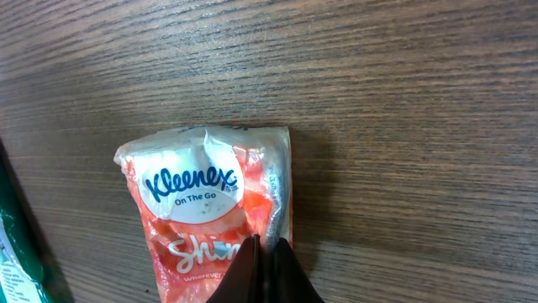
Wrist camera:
(1) Estimate the vertical offset, in the tool frame, from the end-effector axis to the packet at [208, 173]. Report lengths in cm. Round it. Tell me briefly.
Solution: Target offset 3 centimeters up.
(2) In the left-right direction, how far is the packet at [208, 173] from the fingers in cm? Round it. Tell me briefly.
Solution: From here, 2 centimeters left.
(3) Depth of the packet at [208, 173] from the viewer in cm? Round it. Answer in a sentence.
Solution: I'd estimate 9 centimeters.
